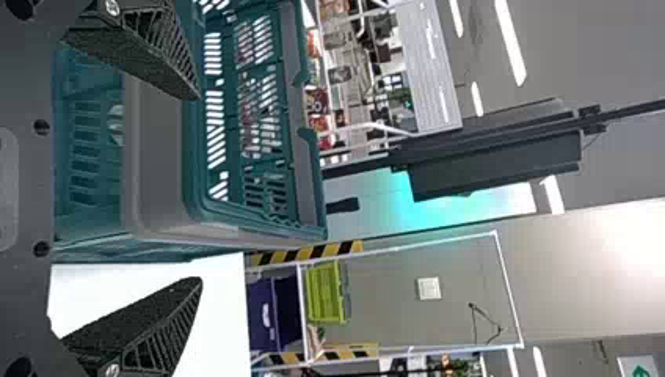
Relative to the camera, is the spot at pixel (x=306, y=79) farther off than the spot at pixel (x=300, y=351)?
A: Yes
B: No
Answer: B
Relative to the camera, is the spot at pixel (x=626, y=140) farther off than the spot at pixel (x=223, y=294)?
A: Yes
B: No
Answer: A
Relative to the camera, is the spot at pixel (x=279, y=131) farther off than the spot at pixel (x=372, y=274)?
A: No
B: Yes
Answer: A
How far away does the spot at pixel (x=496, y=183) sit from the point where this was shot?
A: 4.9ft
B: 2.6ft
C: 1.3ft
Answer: A
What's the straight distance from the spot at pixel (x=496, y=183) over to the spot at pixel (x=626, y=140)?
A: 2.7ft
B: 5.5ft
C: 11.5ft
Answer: B
